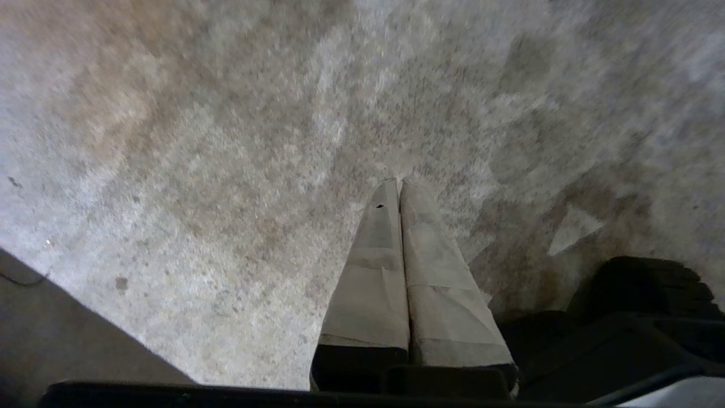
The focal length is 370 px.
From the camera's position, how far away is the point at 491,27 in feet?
1.35

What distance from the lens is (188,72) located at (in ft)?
1.44

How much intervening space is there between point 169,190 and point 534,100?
1.572ft

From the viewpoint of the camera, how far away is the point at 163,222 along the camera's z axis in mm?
501

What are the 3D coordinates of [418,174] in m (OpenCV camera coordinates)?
(0.071, -0.044, 0.465)

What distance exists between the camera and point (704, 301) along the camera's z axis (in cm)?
39.0

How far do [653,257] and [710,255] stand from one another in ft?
0.24

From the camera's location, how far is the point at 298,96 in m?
0.44

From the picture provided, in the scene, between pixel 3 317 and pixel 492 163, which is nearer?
pixel 492 163

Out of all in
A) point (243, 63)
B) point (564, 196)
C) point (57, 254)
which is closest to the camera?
point (243, 63)

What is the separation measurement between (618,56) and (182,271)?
62.3 centimetres

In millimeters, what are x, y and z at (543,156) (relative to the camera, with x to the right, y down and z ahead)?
(225, -66, 453)

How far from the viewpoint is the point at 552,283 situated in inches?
19.96

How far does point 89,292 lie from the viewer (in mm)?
540

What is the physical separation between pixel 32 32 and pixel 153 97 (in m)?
0.15

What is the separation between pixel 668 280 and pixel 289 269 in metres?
0.46

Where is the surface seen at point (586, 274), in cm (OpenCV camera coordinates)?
(30.8, 9.0, 50.1)

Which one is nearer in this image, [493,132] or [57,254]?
[493,132]

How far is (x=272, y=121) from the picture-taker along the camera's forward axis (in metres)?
0.45

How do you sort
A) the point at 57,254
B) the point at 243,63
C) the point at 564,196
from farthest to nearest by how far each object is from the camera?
the point at 57,254, the point at 564,196, the point at 243,63

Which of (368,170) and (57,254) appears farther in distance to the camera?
(57,254)

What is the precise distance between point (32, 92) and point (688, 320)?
0.76 metres

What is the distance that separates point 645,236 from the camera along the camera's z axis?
1.575ft
